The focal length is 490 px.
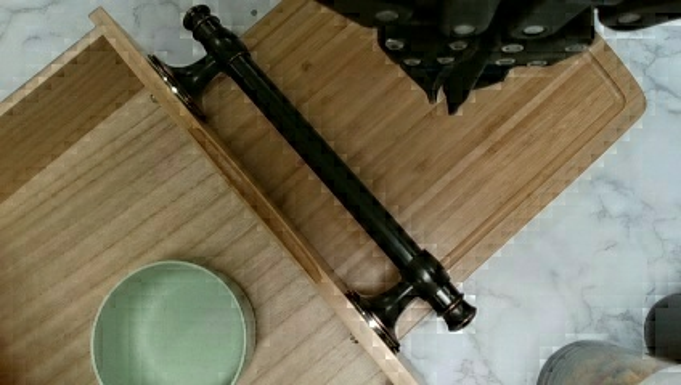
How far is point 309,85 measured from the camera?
0.45 m

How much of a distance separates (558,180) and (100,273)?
0.40 m

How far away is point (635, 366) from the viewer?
321 millimetres

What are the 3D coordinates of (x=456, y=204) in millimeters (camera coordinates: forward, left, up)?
(429, -94, -15)

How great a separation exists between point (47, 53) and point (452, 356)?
18.45 inches

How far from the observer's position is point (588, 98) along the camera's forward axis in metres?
0.43

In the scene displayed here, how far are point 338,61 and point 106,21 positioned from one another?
0.623 feet

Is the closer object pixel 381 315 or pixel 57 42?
pixel 381 315

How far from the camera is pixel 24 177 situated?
43.2 centimetres

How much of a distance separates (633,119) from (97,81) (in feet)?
1.48

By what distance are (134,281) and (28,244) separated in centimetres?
12.8

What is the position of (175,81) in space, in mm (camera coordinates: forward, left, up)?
(385, 133, 82)

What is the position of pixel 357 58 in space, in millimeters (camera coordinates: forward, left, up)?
(453, -9, 118)

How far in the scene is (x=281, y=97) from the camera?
0.38 metres

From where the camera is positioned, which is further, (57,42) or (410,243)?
(57,42)

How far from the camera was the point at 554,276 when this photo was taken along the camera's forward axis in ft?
1.41

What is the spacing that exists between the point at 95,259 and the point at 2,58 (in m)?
0.23

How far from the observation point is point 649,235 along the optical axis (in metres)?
0.43

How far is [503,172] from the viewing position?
1.415 ft

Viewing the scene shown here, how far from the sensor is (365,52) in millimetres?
453
